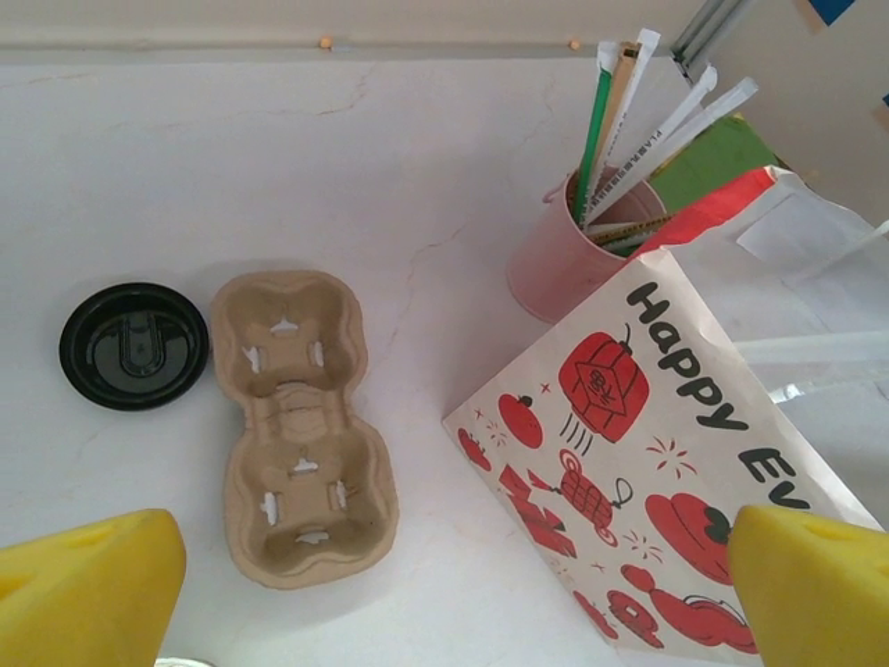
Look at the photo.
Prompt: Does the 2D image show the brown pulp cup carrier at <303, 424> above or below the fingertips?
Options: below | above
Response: above

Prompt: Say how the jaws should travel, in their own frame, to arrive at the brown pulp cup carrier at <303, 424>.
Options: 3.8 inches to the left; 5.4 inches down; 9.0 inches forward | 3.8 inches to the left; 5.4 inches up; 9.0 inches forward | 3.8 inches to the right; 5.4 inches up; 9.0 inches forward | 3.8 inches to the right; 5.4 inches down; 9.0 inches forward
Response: 3.8 inches to the left; 5.4 inches down; 9.0 inches forward

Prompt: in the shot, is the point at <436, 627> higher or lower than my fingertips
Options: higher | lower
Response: lower

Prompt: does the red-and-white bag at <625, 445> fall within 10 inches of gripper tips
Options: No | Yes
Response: Yes

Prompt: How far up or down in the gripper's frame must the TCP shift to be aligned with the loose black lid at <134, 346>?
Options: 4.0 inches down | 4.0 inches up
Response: 4.0 inches down

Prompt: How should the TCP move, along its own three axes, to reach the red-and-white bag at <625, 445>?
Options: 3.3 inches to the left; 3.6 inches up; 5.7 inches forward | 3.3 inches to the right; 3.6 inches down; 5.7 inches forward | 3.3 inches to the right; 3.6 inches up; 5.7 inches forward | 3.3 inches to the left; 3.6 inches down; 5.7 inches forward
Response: 3.3 inches to the right; 3.6 inches down; 5.7 inches forward

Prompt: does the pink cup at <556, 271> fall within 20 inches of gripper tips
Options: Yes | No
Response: Yes

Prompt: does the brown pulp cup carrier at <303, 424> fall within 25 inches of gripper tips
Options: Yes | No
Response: Yes

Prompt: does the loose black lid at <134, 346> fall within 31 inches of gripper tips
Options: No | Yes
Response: Yes

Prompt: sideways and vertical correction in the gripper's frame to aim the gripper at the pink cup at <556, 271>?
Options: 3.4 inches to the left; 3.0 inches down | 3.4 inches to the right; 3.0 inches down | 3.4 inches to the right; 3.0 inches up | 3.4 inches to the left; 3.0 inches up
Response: 3.4 inches to the right; 3.0 inches down

